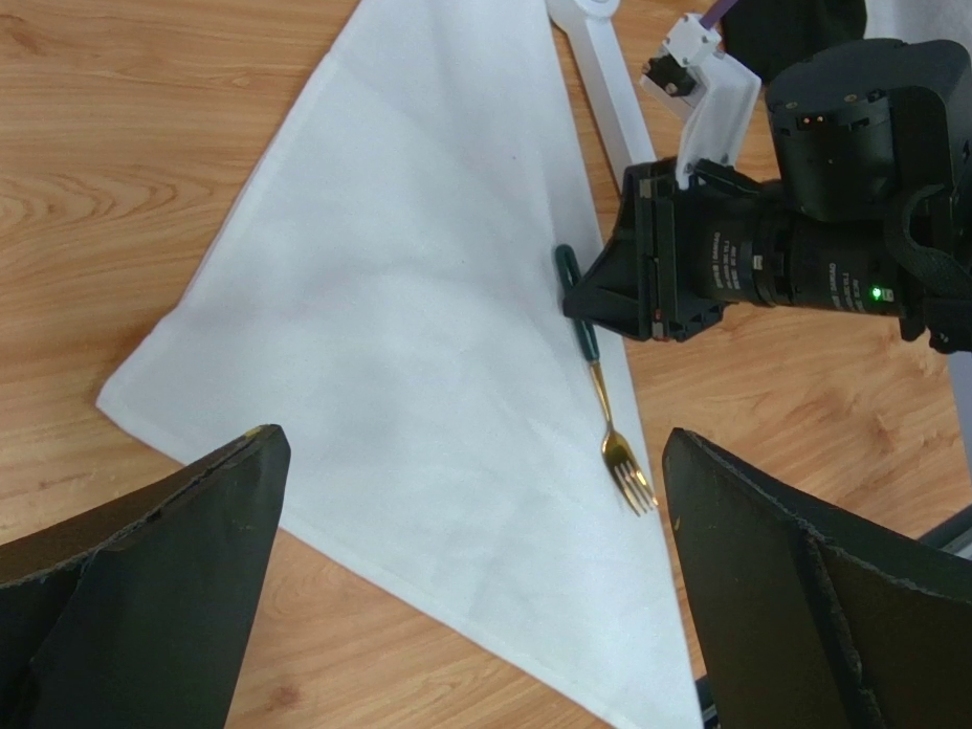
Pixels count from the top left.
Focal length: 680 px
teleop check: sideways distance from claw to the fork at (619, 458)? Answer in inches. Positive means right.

+3.9

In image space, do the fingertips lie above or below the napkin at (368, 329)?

Below

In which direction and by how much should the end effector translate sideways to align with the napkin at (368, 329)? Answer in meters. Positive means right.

-0.065

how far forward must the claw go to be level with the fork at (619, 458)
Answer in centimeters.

17.3

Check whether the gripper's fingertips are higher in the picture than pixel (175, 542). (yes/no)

Yes

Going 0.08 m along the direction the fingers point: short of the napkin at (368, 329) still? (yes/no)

Yes

